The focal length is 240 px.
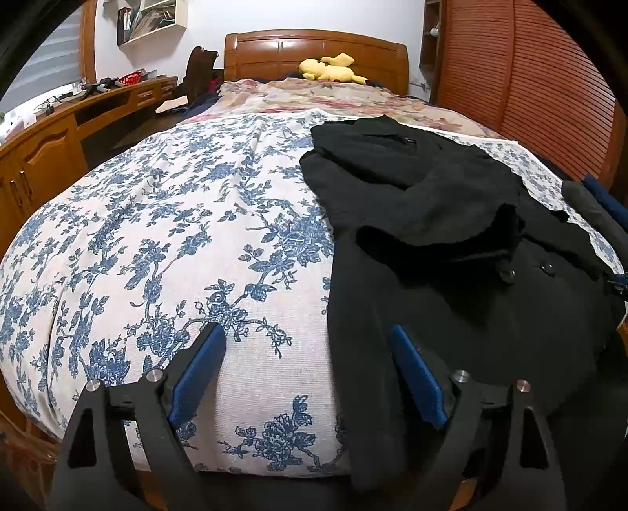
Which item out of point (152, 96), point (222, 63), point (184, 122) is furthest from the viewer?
point (222, 63)

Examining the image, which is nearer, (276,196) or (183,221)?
(183,221)

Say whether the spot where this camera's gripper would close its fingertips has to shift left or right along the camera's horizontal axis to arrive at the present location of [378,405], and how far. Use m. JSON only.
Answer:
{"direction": "right", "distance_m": 0.029}

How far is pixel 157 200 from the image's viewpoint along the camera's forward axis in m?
0.246

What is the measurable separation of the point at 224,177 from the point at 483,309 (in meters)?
0.310

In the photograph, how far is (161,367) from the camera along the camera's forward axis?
10.0 cm

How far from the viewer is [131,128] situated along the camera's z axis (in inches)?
39.44

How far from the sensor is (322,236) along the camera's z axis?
7.35 inches

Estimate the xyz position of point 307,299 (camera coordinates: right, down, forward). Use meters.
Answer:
(0.000, 0.019, 0.132)

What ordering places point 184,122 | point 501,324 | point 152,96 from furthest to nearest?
point 152,96
point 184,122
point 501,324

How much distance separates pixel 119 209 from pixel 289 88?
133.4 cm

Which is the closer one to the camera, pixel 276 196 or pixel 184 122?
pixel 276 196

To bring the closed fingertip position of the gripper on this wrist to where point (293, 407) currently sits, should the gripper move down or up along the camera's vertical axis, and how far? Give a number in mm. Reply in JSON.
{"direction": "down", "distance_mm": 28}

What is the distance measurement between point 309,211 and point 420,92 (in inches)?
85.11

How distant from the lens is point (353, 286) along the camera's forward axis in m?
0.130

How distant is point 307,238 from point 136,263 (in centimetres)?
13.8

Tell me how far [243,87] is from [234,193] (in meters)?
1.380

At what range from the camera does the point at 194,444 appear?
0.079m

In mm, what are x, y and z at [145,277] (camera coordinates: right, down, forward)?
(-117, 9, 147)

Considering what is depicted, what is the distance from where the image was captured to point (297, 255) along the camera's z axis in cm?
16.5

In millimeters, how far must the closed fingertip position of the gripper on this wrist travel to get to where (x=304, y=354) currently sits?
23

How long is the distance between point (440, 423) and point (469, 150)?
59.3 cm

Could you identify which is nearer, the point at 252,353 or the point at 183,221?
the point at 252,353

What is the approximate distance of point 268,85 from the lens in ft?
3.872

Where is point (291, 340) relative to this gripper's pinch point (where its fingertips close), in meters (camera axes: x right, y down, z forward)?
(-0.007, 0.002, -0.017)

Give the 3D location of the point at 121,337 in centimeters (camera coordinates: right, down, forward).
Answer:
(-11.2, 4.4, 10.9)

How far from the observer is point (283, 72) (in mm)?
1332
